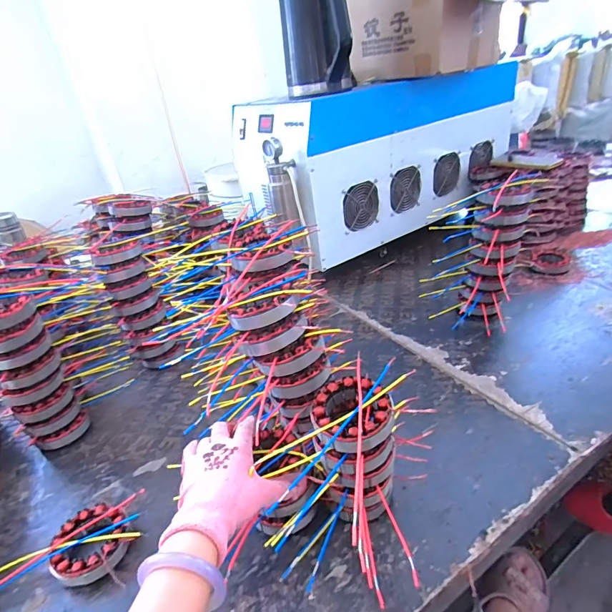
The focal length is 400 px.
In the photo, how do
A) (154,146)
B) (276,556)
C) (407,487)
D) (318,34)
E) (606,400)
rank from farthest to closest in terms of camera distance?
(154,146) > (318,34) > (606,400) > (407,487) > (276,556)

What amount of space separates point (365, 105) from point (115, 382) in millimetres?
790

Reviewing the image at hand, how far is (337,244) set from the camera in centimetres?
98.2

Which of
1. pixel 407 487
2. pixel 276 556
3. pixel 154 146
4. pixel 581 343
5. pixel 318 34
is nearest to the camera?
pixel 276 556

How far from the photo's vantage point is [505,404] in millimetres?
604

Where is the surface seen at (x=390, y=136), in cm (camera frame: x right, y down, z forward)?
(20.2, -40.6, 96.5)

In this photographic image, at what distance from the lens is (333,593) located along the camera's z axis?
42.0 cm

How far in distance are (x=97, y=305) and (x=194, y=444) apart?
0.389 m

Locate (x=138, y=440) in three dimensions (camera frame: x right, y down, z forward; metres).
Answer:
(-0.268, 0.214, 0.643)

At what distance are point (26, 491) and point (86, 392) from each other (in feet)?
0.664

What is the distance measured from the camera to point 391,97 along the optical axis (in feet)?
3.019

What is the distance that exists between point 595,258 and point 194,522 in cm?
104.1

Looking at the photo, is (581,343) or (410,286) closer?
(581,343)

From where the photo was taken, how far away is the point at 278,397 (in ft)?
1.645

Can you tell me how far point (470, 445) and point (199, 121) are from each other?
4.641 ft

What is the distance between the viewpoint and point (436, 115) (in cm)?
100.5

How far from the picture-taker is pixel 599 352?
686 mm

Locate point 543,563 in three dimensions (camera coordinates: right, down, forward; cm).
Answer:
(45.0, 48.9, 76.3)

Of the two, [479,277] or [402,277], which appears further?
[402,277]

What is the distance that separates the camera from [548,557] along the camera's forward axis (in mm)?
766

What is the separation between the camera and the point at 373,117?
3.032 ft

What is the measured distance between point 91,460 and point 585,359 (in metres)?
0.812

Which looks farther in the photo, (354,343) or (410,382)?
(354,343)
